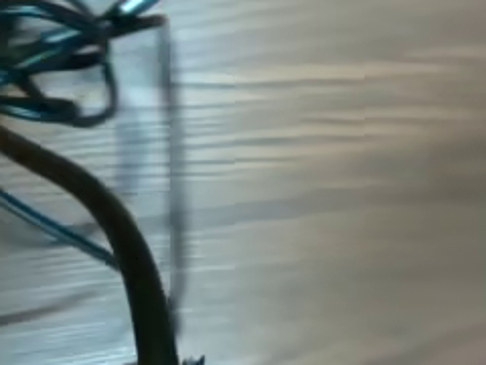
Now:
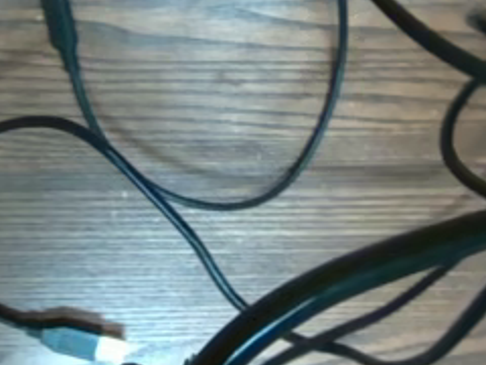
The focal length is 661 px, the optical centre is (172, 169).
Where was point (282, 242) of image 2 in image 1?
[208, 273]
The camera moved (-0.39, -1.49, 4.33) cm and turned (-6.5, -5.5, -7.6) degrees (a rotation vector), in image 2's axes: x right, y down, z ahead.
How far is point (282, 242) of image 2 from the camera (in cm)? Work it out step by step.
Same point in image 1: (208, 273)
Lens distortion: small
Corrected for the turn = (208, 273) rotated by (6.5, 5.5, 7.6) degrees = (262, 206)
Shift in y = 206 - 242 = -36 px
Pixels from centre = 206 - 169 = 37 px
Depth = (focal length · move down - pixels from centre · move ahead) / shift = (661 · (-1.49) - 37 · 4.33) / (-36) = (-984.89 - 160.21) / (-36) = -1145.1 / (-36) = 31.8 cm
